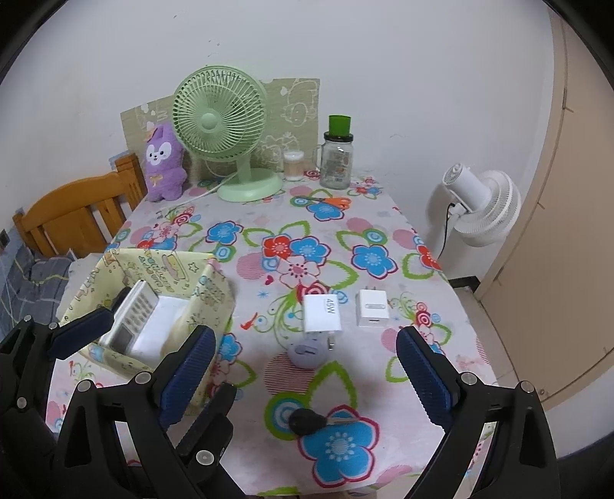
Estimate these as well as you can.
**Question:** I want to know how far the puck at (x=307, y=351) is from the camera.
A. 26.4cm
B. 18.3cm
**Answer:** A

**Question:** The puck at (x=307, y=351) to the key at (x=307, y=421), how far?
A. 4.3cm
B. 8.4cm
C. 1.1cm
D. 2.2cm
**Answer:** B

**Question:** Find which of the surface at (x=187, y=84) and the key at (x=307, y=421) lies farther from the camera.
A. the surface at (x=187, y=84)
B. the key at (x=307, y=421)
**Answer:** A

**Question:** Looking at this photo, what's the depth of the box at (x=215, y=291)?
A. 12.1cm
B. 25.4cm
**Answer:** B

